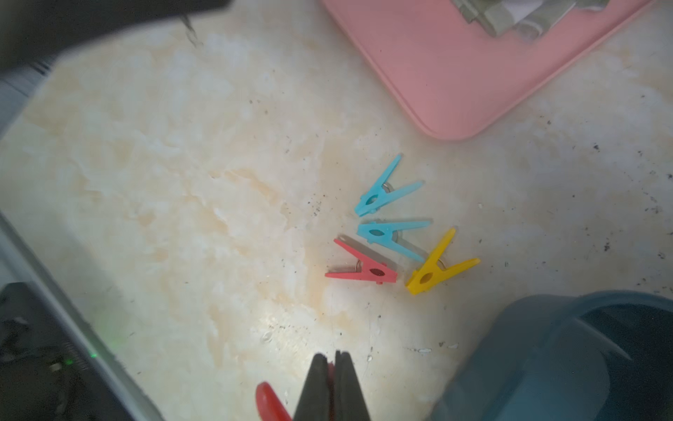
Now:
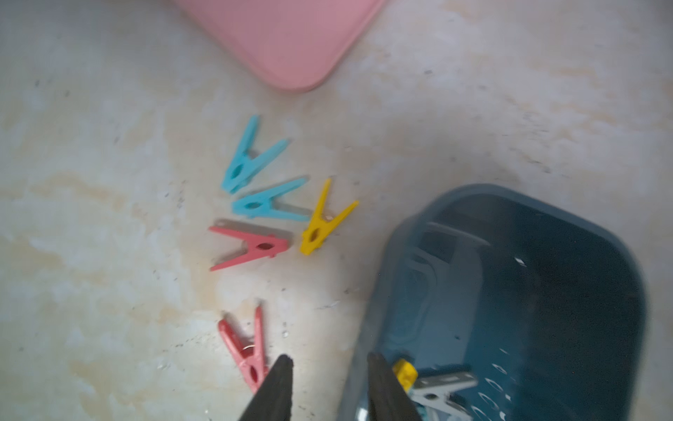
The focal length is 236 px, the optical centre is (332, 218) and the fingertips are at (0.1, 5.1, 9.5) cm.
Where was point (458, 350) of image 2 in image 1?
out of view
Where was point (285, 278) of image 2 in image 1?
[384, 307]
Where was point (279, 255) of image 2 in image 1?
[385, 284]
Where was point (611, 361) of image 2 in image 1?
out of view
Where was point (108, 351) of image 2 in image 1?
[234, 308]
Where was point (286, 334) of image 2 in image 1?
[370, 358]
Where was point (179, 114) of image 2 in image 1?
[337, 141]
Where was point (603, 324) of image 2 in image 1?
out of view
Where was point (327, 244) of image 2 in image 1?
[434, 291]
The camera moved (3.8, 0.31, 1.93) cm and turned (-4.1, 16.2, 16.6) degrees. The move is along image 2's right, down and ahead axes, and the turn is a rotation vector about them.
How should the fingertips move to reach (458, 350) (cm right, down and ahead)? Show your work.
Match in image 1: out of view, so can't triangulate
Depth ≈ 19.4 cm
Right of the camera ≈ 10.4 cm
Down from the camera ≈ 10.1 cm
Offset = (right, down, depth) - fingertips = (10.4, 10.1, 19.4) - (0.1, 5.1, 9.5) = (10.3, 5.0, 9.9) cm
Would closing now pinch that exact spot? no
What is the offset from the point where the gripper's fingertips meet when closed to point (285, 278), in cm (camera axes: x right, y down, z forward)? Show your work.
Match in image 1: (384, 307)
Lens distortion: small
Corrected for the turn = (384, 307) rotated by (4.1, -16.2, -16.6) degrees = (336, 278)
Parallax in x = 336 - 285 = 51 px
Pixels from centre = 336 - 332 = 4 px
Depth = (focal length * move right - pixels from centre * move ahead) / parallax = (236 * 3.8 - 4 * 1.93) / 51 = (896.8 - 7.72) / 51 = 889.08 / 51 = 17.4 cm
Right of the camera ≈ -3.5 cm
Down from the camera ≈ 4.1 cm
Offset = (right, down, depth) - fingertips = (-3.5, 4.1, 17.4) - (0.1, 5.1, 9.5) = (-3.6, -1.0, 7.9) cm
Would closing now pinch that exact spot? no
